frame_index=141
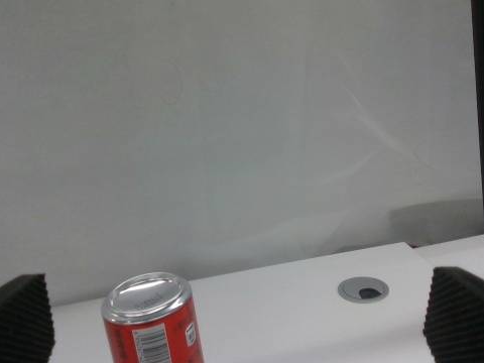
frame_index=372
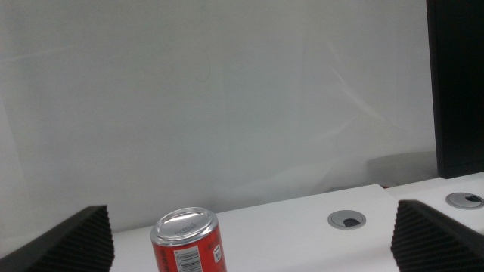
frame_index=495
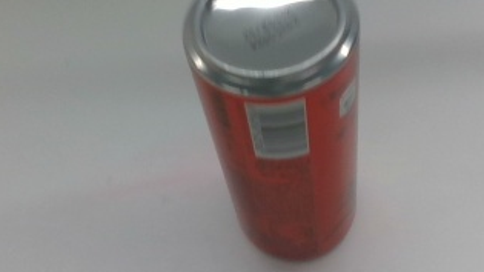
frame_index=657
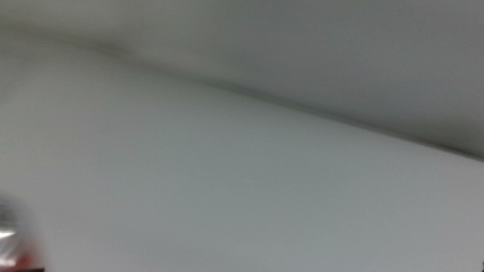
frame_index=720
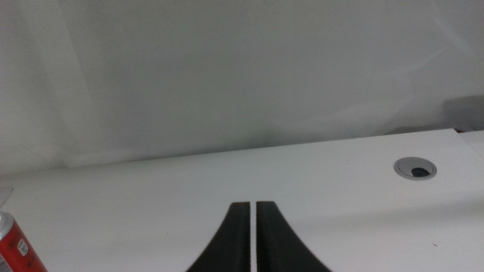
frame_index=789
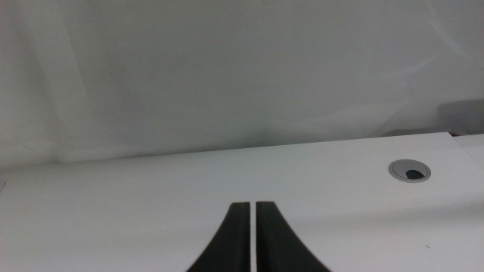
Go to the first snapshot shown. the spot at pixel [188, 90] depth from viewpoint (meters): 0.57
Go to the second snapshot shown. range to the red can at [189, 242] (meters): 0.26
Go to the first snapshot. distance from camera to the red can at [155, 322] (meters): 0.26
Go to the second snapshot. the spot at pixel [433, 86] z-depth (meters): 0.42
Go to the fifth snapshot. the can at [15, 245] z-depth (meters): 0.30
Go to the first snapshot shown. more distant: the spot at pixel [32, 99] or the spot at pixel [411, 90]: spot at pixel [411, 90]
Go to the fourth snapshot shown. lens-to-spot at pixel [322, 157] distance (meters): 0.49
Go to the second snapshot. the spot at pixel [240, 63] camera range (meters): 0.58
